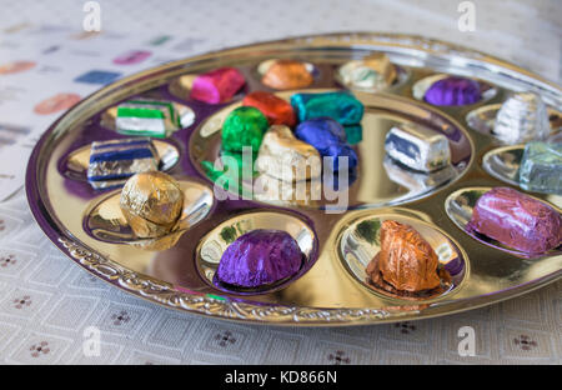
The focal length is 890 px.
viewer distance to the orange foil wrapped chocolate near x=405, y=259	33.8cm
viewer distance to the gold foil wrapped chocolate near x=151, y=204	36.4cm
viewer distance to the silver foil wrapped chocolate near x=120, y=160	40.9cm
